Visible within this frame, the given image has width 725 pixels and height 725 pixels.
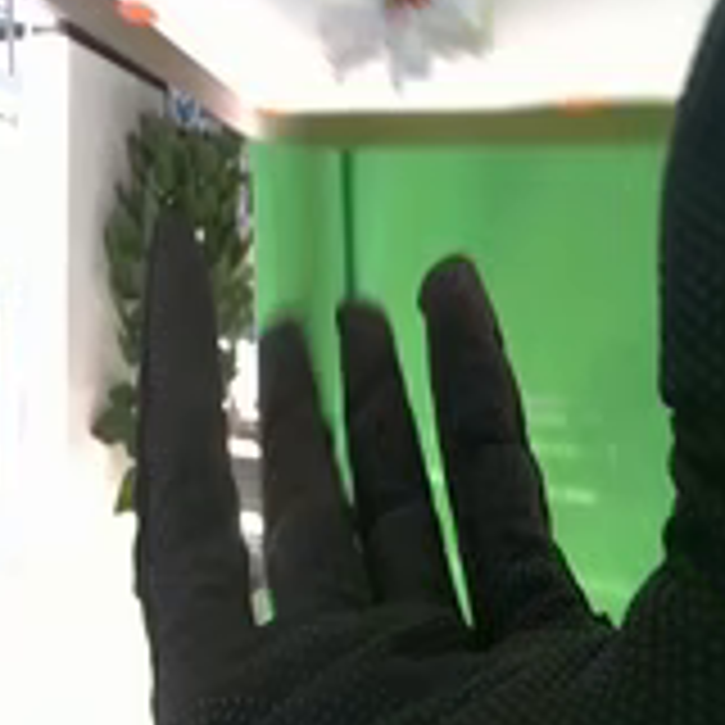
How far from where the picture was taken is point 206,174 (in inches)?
109.18

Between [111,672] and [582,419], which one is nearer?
[582,419]

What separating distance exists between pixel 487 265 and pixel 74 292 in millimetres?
2264

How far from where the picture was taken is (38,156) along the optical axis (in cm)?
248.3

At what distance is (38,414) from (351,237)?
210.0 cm

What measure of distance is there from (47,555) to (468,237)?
2.465 metres

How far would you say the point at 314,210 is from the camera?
48.36 inches

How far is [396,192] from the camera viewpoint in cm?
116.1

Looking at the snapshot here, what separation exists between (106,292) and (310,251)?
1978 millimetres

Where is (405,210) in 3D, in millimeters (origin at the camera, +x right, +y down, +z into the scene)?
(99, -194, 1155)

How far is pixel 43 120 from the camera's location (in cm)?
246.4

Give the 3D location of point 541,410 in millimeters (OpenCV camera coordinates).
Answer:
(381, 57, 1070)

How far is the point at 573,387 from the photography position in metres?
1.049

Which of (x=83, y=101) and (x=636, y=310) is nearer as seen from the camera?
(x=636, y=310)

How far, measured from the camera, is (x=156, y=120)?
281.7 centimetres

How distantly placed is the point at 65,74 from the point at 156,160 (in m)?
0.438

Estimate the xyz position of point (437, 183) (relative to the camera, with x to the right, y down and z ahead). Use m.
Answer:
(0.167, -0.224, 1.126)

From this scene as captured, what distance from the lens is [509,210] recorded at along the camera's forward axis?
1071 millimetres

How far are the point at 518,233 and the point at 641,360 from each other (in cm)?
28.5

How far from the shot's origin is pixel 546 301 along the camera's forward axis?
1057 millimetres

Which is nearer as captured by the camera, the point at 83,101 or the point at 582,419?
the point at 582,419
